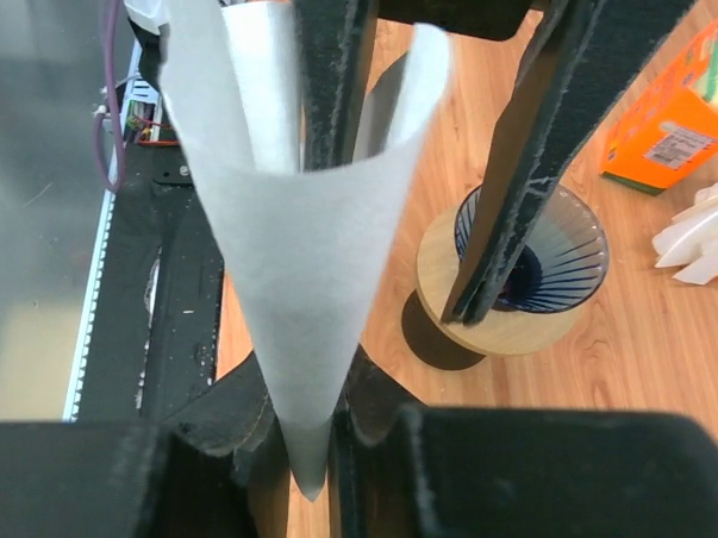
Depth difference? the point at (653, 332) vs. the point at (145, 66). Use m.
0.08 m

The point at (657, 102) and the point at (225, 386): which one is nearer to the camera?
the point at (225, 386)

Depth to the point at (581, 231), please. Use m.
0.35 m

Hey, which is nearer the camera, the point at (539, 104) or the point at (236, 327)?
the point at (539, 104)

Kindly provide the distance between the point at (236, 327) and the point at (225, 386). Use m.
0.40 m

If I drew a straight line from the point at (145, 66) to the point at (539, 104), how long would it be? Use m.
0.44 m

